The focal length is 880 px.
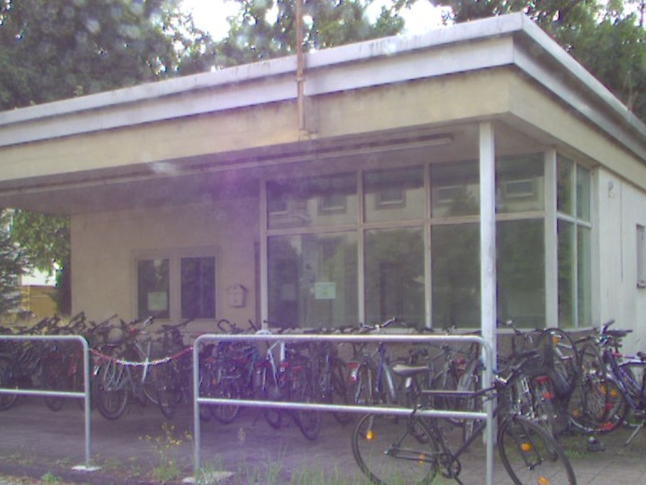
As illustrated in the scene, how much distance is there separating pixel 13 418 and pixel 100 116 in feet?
12.5

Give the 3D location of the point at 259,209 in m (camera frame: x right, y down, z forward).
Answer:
(-1.06, -0.50, 14.31)

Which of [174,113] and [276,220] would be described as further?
[276,220]

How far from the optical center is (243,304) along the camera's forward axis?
46.8ft

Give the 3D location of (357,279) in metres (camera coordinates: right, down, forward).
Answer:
(0.51, 0.56, 13.89)

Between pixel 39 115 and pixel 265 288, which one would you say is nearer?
pixel 39 115

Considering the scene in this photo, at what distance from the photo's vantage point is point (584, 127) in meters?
10.8

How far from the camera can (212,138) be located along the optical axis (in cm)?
991

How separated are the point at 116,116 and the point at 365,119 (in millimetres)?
3253

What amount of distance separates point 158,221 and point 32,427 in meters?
5.91

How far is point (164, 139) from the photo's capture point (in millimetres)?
10199

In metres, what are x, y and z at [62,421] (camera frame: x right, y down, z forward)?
(-3.20, 2.10, 10.44)

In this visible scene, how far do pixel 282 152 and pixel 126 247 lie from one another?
6606 millimetres

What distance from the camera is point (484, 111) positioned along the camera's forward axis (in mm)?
8451

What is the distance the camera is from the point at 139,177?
36.3 feet

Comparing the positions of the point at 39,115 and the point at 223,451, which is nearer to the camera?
the point at 223,451

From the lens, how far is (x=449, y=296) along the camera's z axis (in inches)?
584

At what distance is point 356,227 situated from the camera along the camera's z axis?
1131 centimetres

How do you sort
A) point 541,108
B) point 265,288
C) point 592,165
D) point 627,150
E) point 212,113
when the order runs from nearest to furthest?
point 541,108
point 212,113
point 592,165
point 627,150
point 265,288

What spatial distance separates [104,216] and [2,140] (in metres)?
4.57

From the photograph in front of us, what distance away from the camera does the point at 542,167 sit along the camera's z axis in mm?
11700

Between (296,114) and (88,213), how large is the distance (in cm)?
783

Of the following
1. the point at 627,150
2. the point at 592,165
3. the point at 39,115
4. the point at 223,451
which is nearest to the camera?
the point at 223,451
